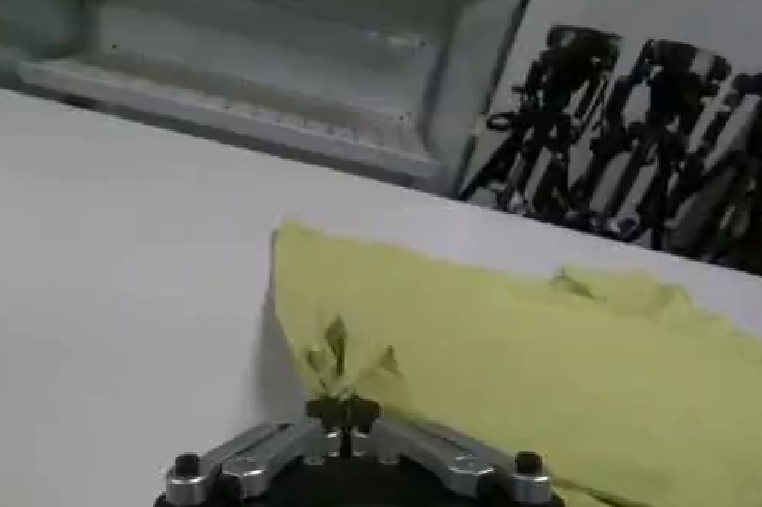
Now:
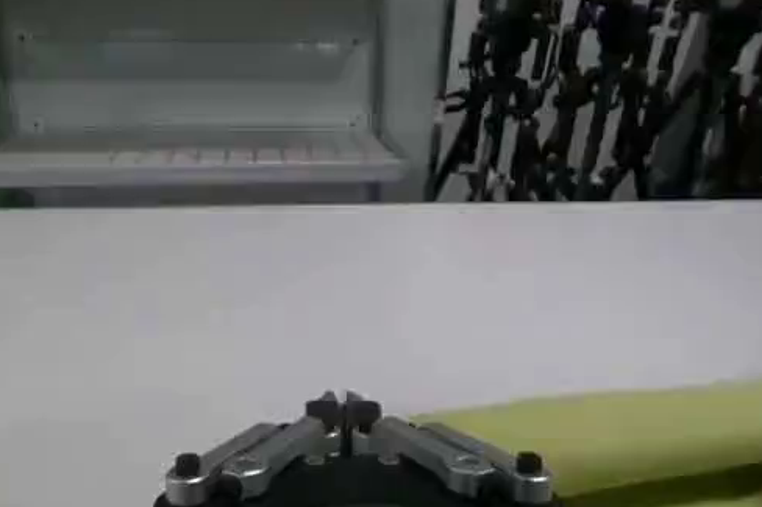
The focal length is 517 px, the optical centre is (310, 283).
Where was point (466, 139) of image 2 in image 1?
[502, 158]
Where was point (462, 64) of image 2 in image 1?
[516, 88]
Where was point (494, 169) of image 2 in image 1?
[520, 193]
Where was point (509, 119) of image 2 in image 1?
[545, 149]
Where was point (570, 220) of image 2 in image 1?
[555, 240]
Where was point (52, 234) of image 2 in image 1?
[122, 139]
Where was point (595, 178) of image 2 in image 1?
[614, 226]
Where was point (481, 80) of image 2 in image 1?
[531, 107]
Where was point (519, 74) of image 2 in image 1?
[566, 109]
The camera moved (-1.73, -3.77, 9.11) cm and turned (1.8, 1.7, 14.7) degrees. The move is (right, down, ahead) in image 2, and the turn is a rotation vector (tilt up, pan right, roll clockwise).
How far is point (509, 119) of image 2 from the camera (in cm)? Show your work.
In image 1: (545, 149)
Lens distortion: small
Corrected for the turn = (545, 149) rotated by (-1.8, -1.7, -14.7) degrees = (486, 116)
Disparity in x = 486 - 509 = -23 px
Pixels from centre = 486 - 310 = 176 px
Depth = (focal length * move right - pixels from centre * move ahead) / disparity = (517 * (-1.73) - 176 * 9.11) / (-23) = (-894.41 - 1603.36) / (-23) = -2497.77 / (-23) = 108.6 cm
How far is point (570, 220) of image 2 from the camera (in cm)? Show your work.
In image 1: (555, 240)
Lens distortion: small
Corrected for the turn = (555, 240) rotated by (-1.8, -1.7, -14.7) degrees = (519, 199)
Disparity in x = 519 - 570 = -51 px
Pixels from centre = 519 - 310 = 209 px
Depth = (focal length * move right - pixels from centre * move ahead) / disparity = (517 * (-1.73) - 209 * 9.11) / (-51) = (-894.41 - 1903.99) / (-51) = -2798.4 / (-51) = 54.9 cm
